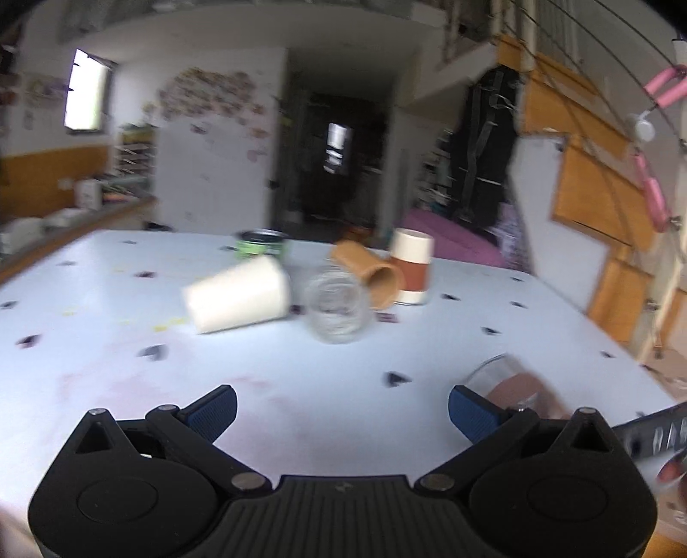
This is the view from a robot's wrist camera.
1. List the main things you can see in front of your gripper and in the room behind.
Several cups, a clear glass, a small tin, a white table, a staircase, a window
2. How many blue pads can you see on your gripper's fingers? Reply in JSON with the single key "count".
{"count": 2}
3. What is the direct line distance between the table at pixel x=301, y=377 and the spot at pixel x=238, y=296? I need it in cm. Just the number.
11.1
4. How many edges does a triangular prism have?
Nine
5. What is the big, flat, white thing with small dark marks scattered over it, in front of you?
A tabletop
